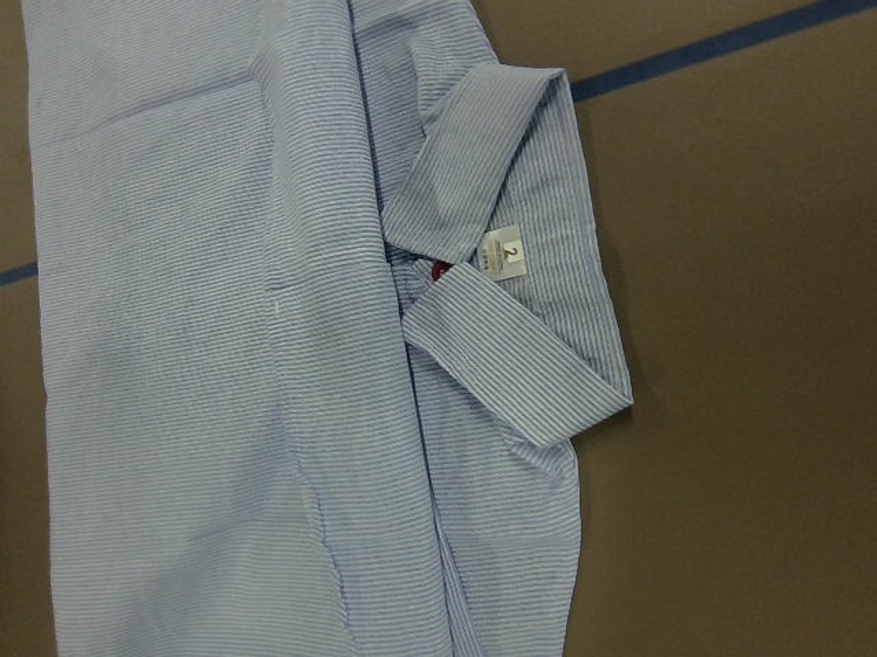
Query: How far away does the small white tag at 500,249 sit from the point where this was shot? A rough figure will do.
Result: Around 0.32 meters
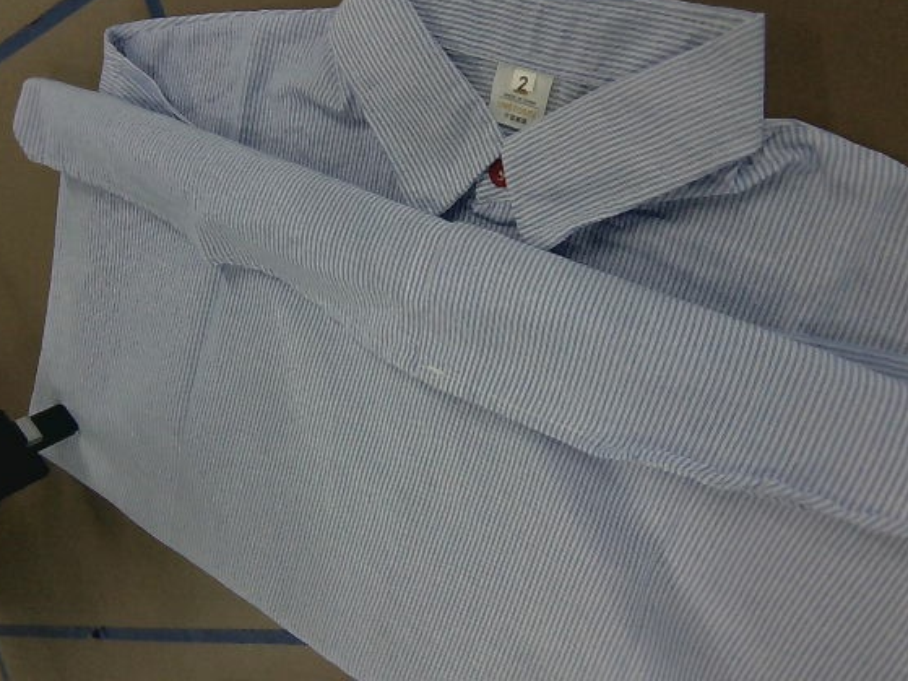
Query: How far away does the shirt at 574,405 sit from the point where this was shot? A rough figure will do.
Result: Around 0.30 meters
